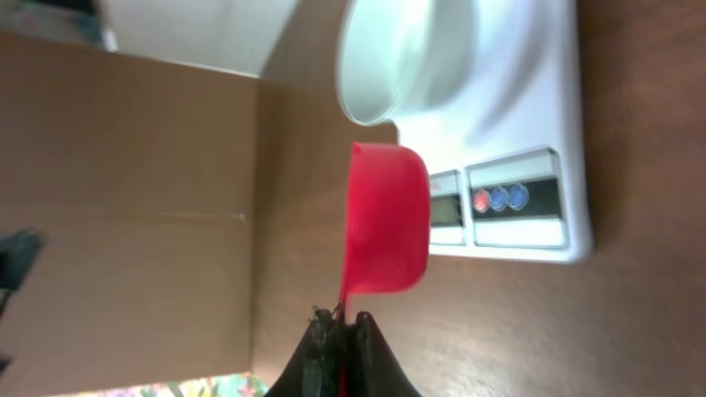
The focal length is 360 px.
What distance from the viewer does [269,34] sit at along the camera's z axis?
0.83m

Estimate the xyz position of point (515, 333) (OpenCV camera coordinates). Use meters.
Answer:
(0.108, 0.089, 0.233)

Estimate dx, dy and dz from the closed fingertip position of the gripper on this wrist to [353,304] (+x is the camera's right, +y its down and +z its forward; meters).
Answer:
(0.004, 0.096, 0.343)

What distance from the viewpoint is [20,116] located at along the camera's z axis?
0.80 meters

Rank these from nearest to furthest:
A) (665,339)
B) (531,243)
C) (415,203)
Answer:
1. (415,203)
2. (665,339)
3. (531,243)

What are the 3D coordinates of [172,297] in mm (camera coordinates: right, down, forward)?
(-438, 245, 879)

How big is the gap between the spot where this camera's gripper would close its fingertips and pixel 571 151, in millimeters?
161

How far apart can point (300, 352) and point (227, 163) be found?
3.169ft

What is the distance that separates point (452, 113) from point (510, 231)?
87 mm

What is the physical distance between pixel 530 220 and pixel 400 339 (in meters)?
0.19

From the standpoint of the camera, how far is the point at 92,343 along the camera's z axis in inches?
31.42

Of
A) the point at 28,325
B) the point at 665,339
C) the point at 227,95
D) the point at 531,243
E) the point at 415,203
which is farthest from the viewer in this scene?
the point at 227,95

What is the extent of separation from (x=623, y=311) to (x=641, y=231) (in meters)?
0.04

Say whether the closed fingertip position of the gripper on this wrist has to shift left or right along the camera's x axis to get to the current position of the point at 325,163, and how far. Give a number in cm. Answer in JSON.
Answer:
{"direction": "left", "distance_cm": 3.6}

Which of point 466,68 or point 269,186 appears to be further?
point 269,186

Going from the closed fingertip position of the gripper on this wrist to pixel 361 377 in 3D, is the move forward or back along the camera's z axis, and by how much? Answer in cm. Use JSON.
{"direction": "back", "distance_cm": 3.4}

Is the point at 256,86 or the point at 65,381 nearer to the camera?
the point at 65,381

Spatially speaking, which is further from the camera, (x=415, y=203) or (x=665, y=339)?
(x=665, y=339)

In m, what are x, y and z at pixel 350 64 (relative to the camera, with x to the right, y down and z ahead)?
(0.000, -0.111, 0.298)

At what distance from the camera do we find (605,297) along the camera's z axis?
0.611 ft

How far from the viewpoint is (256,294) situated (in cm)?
90.4

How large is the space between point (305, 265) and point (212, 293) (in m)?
0.44

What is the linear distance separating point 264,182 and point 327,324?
83.6 cm

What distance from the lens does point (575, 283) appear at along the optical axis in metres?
0.20

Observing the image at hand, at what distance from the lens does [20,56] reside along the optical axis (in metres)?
0.81

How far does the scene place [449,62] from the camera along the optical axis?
0.702ft

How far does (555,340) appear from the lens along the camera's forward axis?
0.687 ft
